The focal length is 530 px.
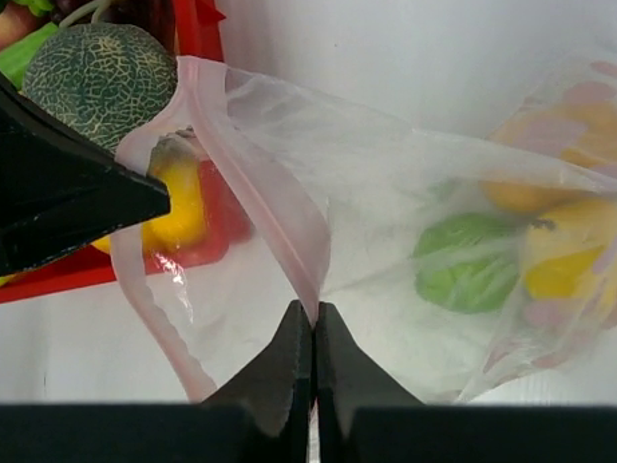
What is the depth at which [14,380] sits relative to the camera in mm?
601

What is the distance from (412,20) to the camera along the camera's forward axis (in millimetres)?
413

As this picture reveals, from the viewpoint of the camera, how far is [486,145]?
1.264 feet

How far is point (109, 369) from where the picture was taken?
541 millimetres

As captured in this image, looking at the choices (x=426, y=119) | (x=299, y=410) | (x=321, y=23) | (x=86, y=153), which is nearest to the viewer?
(x=299, y=410)

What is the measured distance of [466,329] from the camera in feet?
1.267

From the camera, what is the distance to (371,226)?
0.409 m

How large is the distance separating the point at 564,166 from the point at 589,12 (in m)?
0.110

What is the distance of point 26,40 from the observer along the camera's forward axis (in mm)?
514

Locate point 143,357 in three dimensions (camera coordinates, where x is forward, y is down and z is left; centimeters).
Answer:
(52.2, 12.6, 16.4)

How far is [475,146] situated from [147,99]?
240 millimetres

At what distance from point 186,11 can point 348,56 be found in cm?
13.2

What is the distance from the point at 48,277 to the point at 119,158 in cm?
27.9

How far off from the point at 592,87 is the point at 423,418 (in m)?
0.395

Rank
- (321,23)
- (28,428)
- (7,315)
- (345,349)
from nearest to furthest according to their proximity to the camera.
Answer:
(28,428) < (345,349) < (321,23) < (7,315)

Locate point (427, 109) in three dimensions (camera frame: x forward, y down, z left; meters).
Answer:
(0.409, -0.095, -0.093)

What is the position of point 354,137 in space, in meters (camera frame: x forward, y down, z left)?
(0.425, -0.076, -0.037)

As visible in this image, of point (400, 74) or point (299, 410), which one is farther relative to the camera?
point (400, 74)

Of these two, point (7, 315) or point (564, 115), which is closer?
point (564, 115)

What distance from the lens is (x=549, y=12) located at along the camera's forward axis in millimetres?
373

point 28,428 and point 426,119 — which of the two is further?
point 426,119

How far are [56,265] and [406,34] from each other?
373 mm

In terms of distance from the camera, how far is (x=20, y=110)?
8.16 inches
